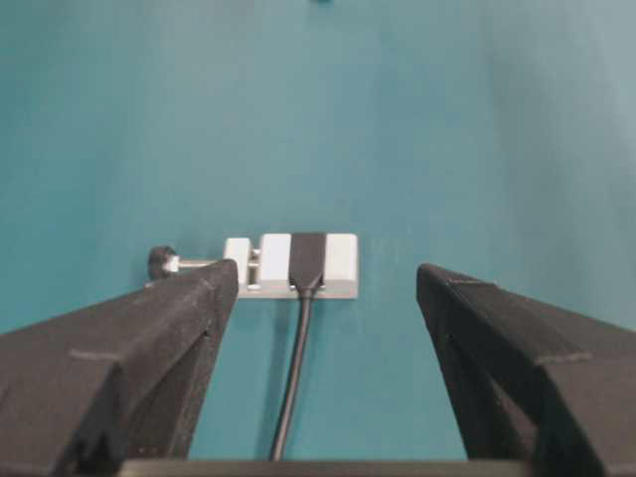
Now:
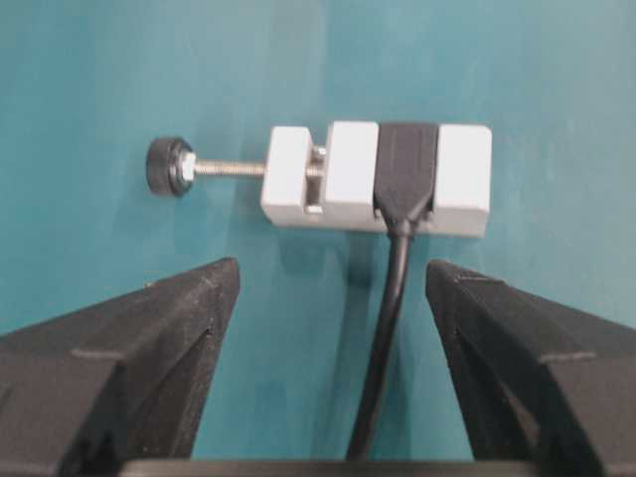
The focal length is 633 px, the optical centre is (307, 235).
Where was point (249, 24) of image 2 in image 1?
[210, 173]
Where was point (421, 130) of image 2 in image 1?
[316, 237]
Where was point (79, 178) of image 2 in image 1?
[99, 274]
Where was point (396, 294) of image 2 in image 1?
[303, 332]
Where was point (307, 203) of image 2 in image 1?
[249, 283]
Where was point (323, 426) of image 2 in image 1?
[263, 419]
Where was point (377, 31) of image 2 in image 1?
[292, 176]
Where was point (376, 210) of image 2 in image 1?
[291, 285]
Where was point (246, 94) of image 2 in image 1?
[210, 218]
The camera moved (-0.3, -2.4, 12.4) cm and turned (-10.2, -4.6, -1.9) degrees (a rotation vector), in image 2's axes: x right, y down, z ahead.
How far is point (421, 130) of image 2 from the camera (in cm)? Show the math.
Match in image 1: (316, 237)
Lens distortion: small
Without the rotation = (316, 237) rotated by (10.2, 4.6, 1.9) degrees = (369, 124)
Shift in x = 369 − 421 = -52 px
Pixels from centre = 369 − 307 = 62 px
Depth = (focal length × move right − pixels from centre × move ahead) ÷ shift = (633 × (-0.3) − 62 × 12.4) ÷ (-52) = (-189.9 − 768.8) ÷ (-52) = -958.7 ÷ (-52) = 18.4 cm
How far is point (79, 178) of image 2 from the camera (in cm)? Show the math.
Match in image 1: (99, 274)
Lens distortion: small
Without the rotation = (99, 274) rotated by (10.2, 4.6, 1.9) degrees = (154, 155)
Shift in x = 154 − 79 = 75 px
Pixels from centre = 154 − 307 = -153 px
Depth = (focal length × move right − pixels from centre × move ahead) ÷ shift = (633 × (-0.3) − (-153) × 12.4) ÷ 75 = (-189.9 − (-1897.2)) ÷ 75 = 1707.3 ÷ 75 = 22.8 cm
